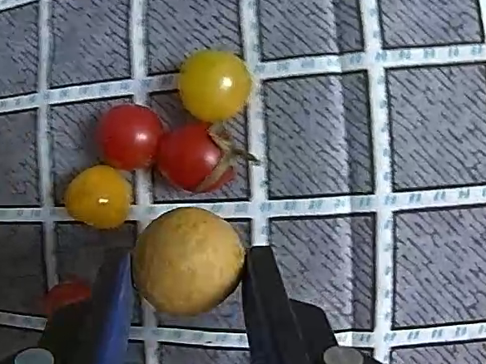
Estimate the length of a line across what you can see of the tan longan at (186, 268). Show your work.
Actual size ≈ 2.5 cm
Edge pixels: (176, 316), (199, 208)
Size in pixels = √((199 − 176)² + (316 − 208)²) = 110 px
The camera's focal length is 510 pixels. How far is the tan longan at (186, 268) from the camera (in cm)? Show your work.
Depth = focal length × actual size / size in pixels = 510 × 2.5 / 110 = 11.6 cm
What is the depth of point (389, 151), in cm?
14.5
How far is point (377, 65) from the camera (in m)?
0.147
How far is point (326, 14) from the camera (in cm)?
15.4
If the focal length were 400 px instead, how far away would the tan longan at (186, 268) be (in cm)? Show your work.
Depth = focal length × actual size / size in pixels = 400 × 2.5 / 110 = 9.1 cm
